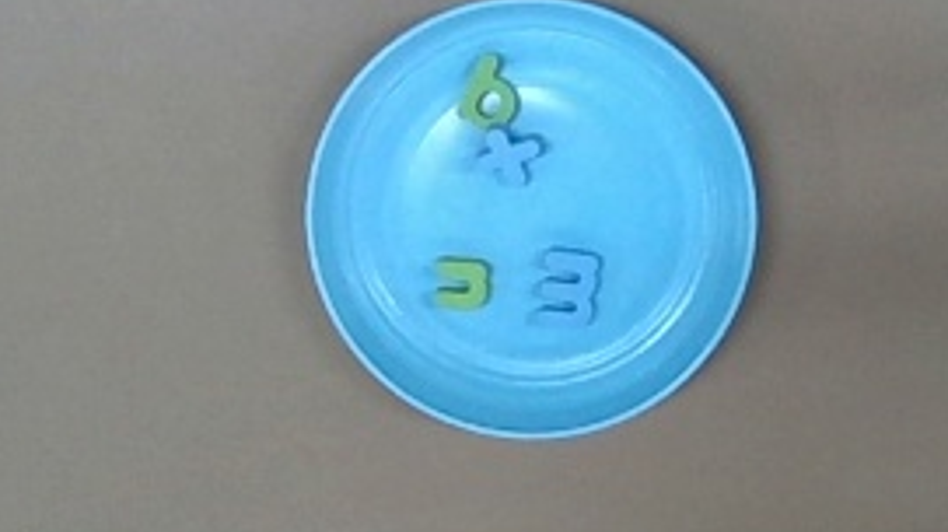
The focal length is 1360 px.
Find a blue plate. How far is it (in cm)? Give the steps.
Position in the image: (648, 138)
Opposite edges: (306, 218), (757, 218)
Size in pixels = 757 - 306 = 451 px
True size ≈ 20.1 cm
Depth = focal length * true size / size in pixels = 1360 * 20.1 / 451 = 60.6 cm
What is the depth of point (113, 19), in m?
0.617
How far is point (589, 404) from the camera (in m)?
0.618
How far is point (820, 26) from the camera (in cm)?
61.5
